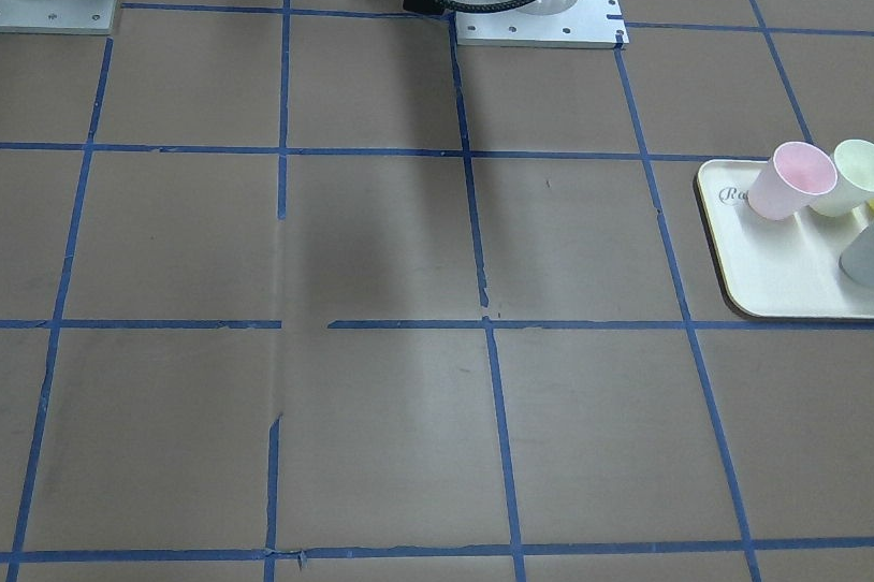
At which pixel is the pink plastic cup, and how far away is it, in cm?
(796, 172), 93.6 cm
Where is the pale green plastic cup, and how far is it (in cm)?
(863, 168), 93.1 cm
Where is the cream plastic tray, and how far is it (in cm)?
(792, 266), 91.4 cm
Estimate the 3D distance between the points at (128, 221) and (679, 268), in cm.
67.4
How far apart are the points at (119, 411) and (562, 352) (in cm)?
49.5
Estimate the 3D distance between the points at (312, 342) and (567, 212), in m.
0.365
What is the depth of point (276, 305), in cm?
86.1
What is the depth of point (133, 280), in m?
0.868
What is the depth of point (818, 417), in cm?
83.0
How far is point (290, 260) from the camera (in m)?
0.896
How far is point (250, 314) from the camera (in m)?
0.859
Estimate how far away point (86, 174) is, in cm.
94.0
